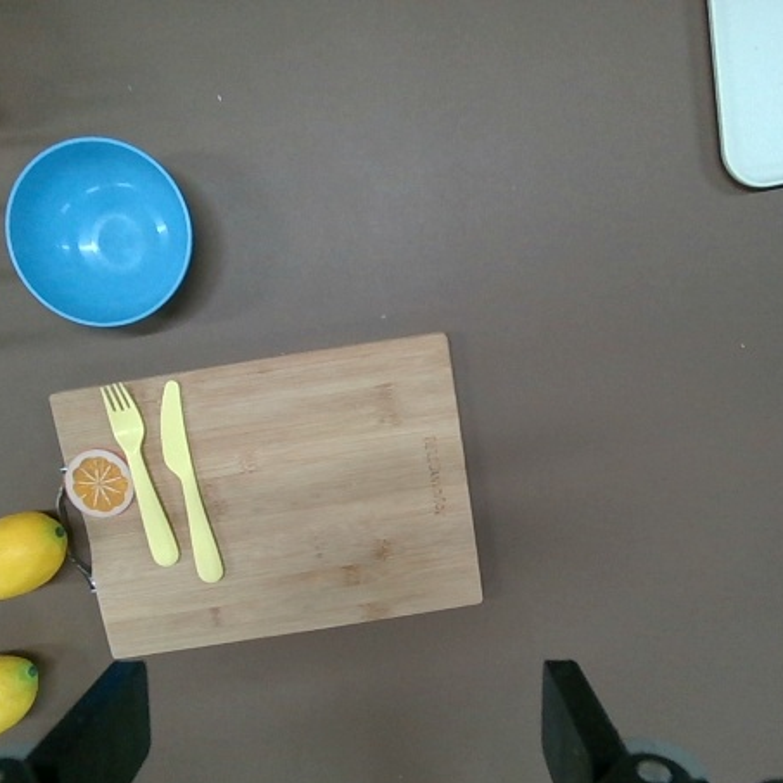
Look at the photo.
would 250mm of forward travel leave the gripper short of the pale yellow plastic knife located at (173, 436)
Yes
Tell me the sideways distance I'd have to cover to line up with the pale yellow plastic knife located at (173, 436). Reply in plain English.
Maybe 167mm left.
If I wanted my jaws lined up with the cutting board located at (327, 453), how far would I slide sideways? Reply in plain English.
It's 42mm left.
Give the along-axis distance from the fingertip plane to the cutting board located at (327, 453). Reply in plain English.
About 396mm, forward only.
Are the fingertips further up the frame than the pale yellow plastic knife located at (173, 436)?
No.
